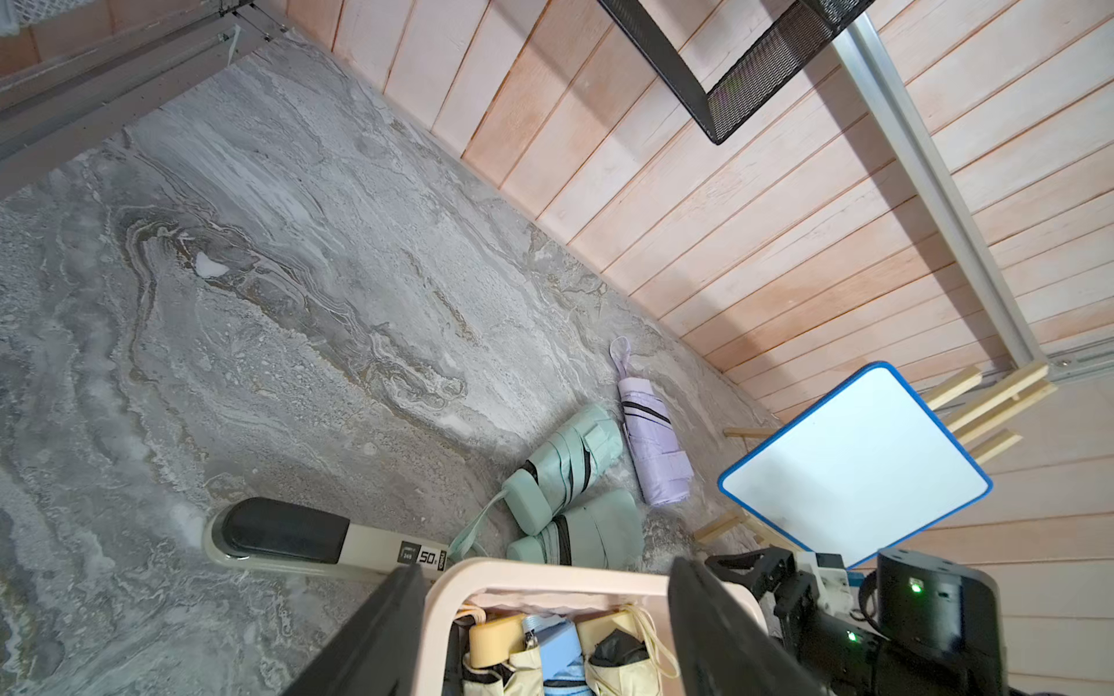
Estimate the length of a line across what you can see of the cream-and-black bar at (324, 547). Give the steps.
Physical size ~ 3.5 cm
Endpoints: (322, 574), (328, 513)
Size in the image = sqrt((328 - 322)**2 + (574 - 513)**2) = 61 px
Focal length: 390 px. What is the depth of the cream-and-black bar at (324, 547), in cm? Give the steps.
Distance = focal length * physical size / size in the image = 390 * 3.5 / 61 = 22.4 cm
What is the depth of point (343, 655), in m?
0.065
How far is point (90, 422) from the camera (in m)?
0.234
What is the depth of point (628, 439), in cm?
50.4
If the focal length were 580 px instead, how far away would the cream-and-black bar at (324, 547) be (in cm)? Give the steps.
Distance = focal length * physical size / size in the image = 580 * 3.5 / 61 = 33.3 cm
